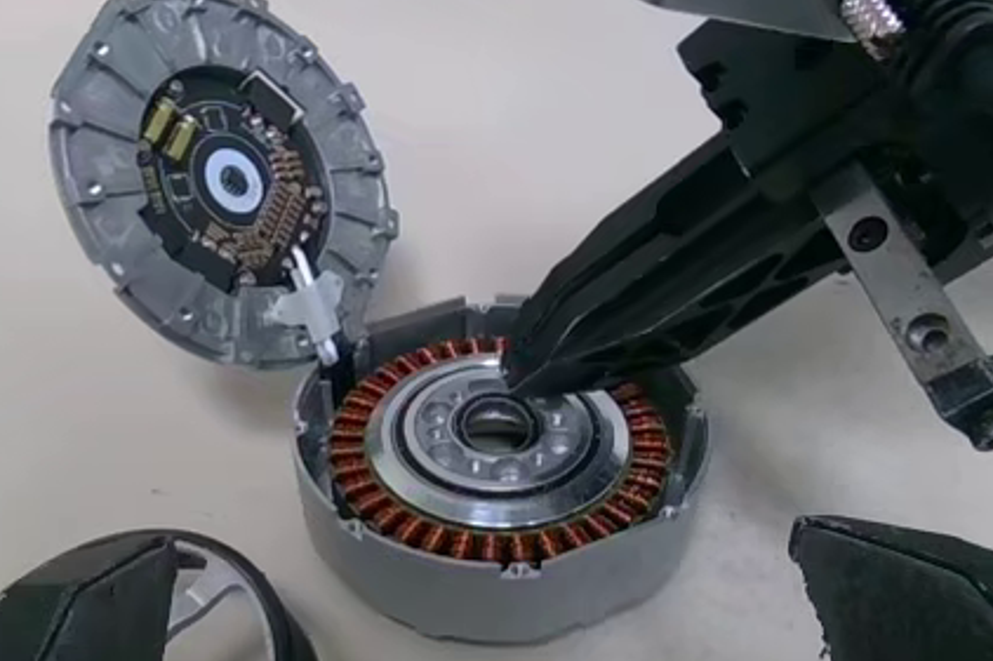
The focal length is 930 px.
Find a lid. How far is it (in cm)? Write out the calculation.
Location: (220, 165)
Opposite edges: (87, 34), (361, 323)
Span in the image = √((361 − 87)² + (323 − 34)²) = 398 px
Physical span ≈ 8.7 cm
Depth = focal length × physical span ÷ span in the image = 930 × 8.7 ÷ 398 = 20.3 cm
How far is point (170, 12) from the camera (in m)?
0.20
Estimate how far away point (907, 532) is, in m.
0.09
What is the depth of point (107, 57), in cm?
19.1
